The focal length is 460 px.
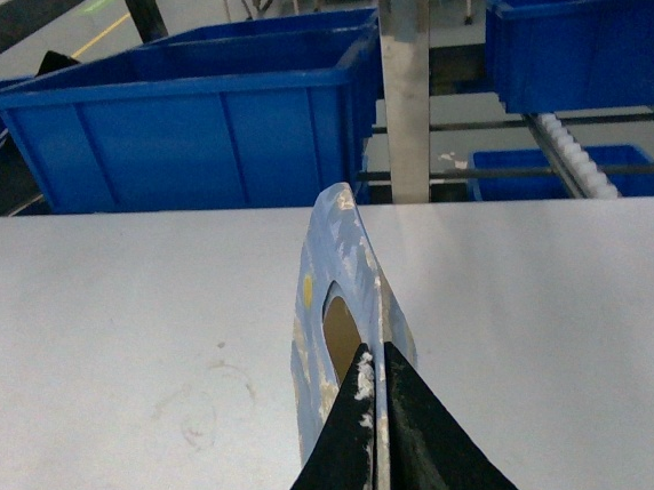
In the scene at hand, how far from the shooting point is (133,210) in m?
0.625

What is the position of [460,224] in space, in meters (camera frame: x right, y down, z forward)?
(0.126, -0.020, 0.434)

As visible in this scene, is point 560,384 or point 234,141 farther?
point 234,141

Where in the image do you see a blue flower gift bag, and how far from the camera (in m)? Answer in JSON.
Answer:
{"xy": [328, 272], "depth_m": 0.155}

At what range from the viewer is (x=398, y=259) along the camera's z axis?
416 millimetres

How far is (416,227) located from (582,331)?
0.555 ft

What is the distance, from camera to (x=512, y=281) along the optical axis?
1.235 feet

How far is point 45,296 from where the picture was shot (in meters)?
0.459

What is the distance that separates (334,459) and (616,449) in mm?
283

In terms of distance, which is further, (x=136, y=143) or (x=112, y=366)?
(x=136, y=143)

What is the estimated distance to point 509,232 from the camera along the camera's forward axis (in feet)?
1.365

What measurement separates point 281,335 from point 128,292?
0.561ft

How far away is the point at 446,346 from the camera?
0.342 metres

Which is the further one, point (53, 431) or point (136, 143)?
point (136, 143)

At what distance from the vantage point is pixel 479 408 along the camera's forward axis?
0.304 m

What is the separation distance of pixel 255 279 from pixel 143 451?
0.170 m

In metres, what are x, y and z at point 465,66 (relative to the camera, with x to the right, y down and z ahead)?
(0.320, -0.413, 1.064)

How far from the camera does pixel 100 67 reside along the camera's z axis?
77.3cm
